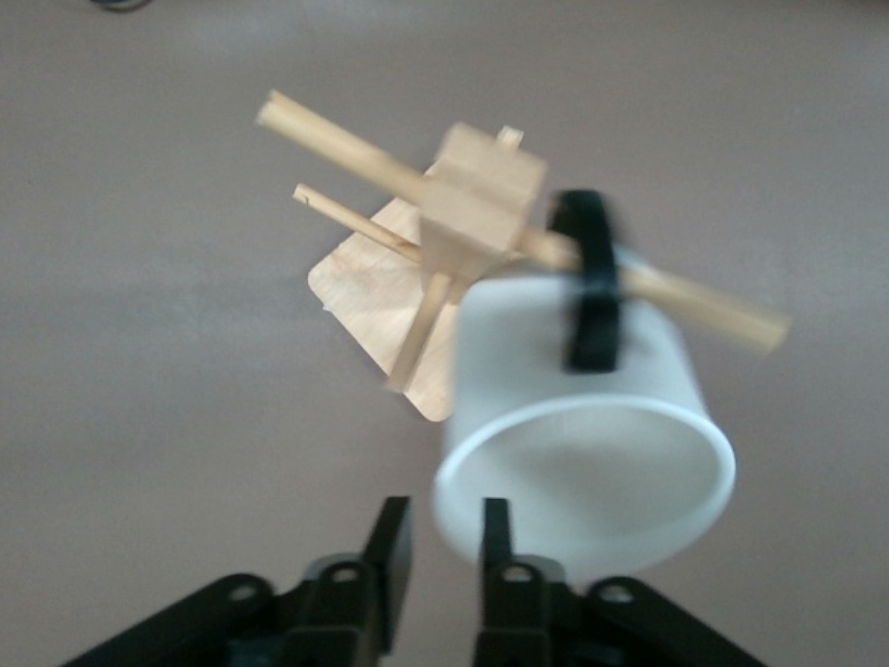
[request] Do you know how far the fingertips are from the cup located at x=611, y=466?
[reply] 0.078 meters
